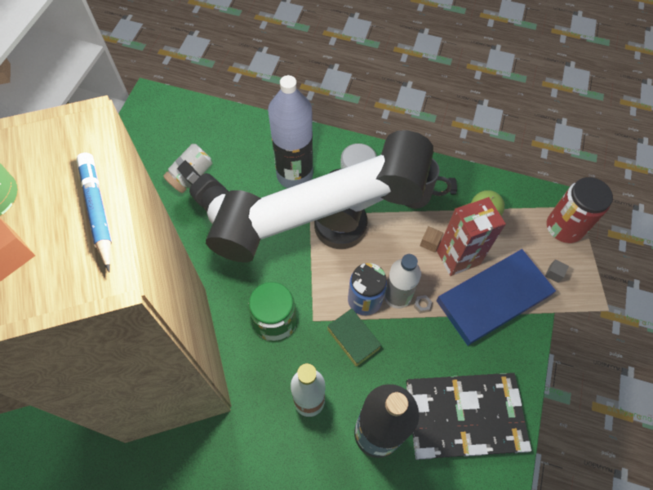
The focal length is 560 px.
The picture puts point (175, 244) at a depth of 35.3 inches.
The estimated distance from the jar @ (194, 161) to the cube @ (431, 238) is 21.2 inches.
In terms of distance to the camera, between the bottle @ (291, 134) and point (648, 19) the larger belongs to point (648, 19).
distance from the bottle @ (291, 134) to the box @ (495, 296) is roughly 21.2 inches
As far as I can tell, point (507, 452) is 41.0 inches from the camera.
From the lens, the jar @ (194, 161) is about 47.2 inches away.
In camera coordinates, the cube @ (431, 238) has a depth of 47.7 inches.
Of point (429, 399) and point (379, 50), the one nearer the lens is point (429, 399).
